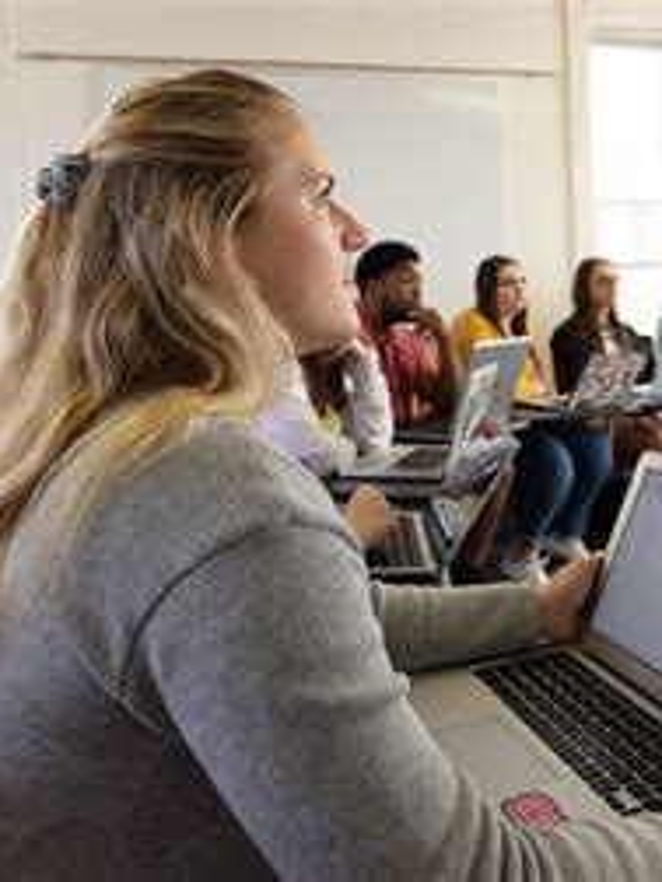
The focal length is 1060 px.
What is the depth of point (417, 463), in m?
2.402
